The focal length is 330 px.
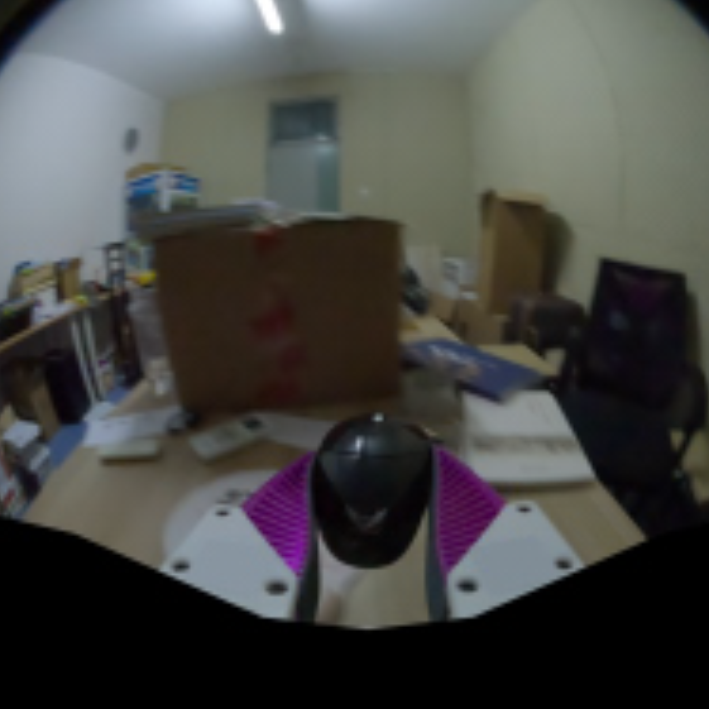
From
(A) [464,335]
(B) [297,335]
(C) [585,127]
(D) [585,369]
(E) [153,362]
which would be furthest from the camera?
(A) [464,335]

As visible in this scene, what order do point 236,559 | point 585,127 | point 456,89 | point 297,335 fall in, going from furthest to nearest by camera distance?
point 456,89 → point 585,127 → point 297,335 → point 236,559

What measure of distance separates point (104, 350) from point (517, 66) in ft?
14.688

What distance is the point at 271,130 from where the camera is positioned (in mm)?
3232

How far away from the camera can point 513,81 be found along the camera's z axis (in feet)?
6.149

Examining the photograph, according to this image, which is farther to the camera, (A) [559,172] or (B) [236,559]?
(A) [559,172]

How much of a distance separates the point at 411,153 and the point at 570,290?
2597 mm

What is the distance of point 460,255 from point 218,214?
3.723m

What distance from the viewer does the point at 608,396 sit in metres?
1.017

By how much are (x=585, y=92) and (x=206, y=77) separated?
13.167 feet

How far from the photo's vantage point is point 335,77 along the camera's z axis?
9.797 feet

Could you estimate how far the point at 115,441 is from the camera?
449mm

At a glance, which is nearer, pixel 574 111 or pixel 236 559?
pixel 236 559

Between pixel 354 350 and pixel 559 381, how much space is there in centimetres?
101.1

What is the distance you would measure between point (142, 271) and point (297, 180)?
2044mm

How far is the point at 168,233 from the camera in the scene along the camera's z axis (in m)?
0.465

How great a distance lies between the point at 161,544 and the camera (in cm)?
28.1

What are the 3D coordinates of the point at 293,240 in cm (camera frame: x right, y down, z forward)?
(-9.7, -17.7, 49.4)

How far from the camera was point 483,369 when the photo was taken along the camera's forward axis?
645mm

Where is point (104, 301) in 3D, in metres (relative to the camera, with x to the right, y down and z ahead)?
(-1.994, -0.370, 2.034)

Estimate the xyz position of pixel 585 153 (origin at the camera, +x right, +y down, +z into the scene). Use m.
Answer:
(1.391, -1.182, 1.334)

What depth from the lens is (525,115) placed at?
1900mm

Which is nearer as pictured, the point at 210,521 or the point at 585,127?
the point at 210,521
